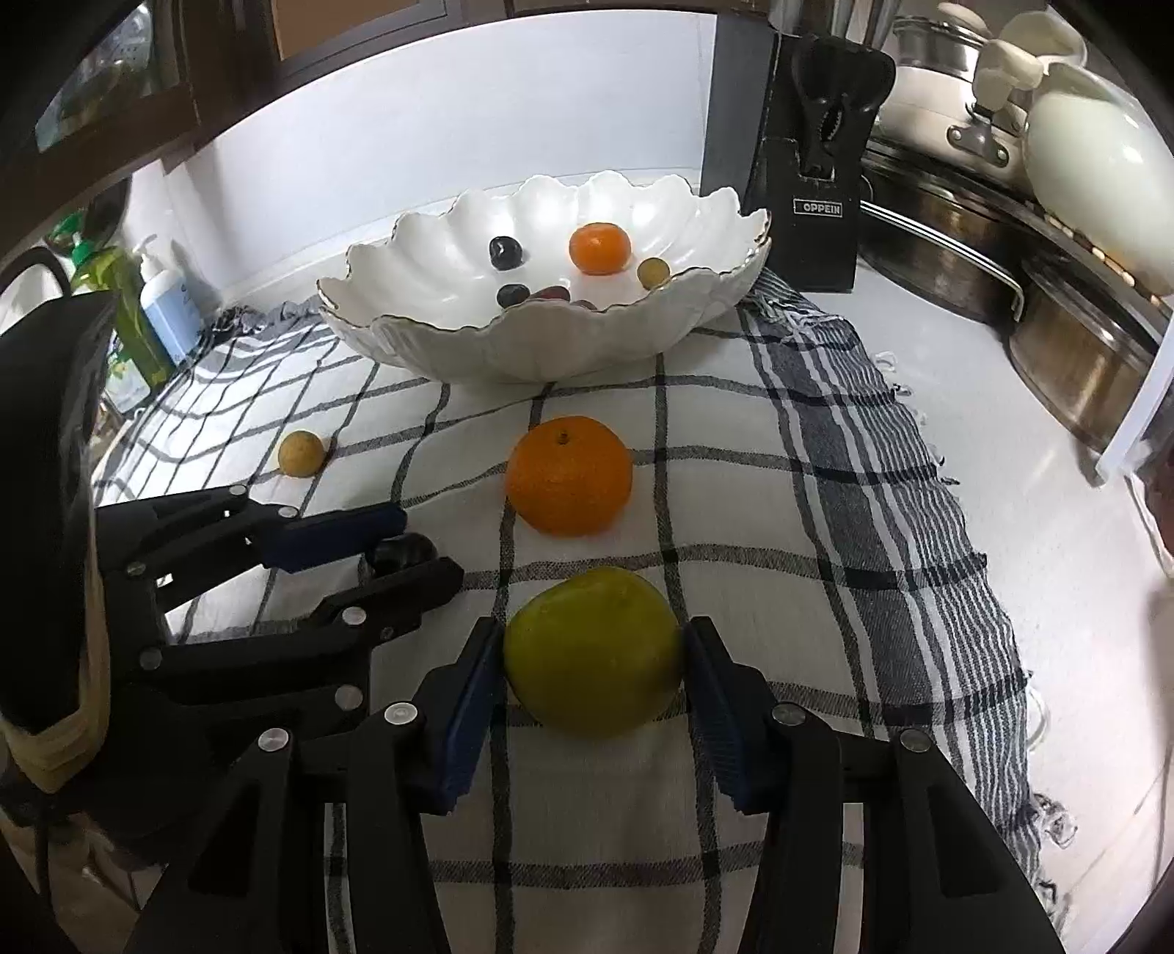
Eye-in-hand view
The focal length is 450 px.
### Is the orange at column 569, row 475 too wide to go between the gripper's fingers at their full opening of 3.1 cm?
yes

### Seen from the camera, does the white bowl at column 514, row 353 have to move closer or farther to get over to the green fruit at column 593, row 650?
closer

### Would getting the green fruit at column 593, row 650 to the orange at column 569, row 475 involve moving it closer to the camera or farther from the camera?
farther

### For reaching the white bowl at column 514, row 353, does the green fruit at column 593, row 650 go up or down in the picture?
up

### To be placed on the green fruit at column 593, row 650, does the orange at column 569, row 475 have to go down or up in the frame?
down

